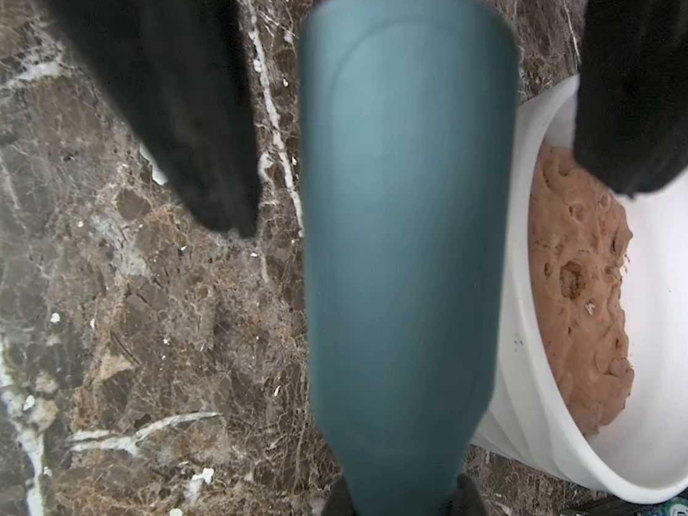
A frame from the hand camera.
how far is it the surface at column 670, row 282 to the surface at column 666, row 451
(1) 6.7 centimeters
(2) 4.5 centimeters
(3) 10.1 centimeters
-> (3) 10.1 centimeters
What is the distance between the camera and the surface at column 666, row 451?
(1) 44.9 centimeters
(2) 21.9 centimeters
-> (2) 21.9 centimeters
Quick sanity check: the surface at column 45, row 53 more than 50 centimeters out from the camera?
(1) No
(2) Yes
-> (1) No
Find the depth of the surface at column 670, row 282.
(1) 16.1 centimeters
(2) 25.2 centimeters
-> (2) 25.2 centimeters
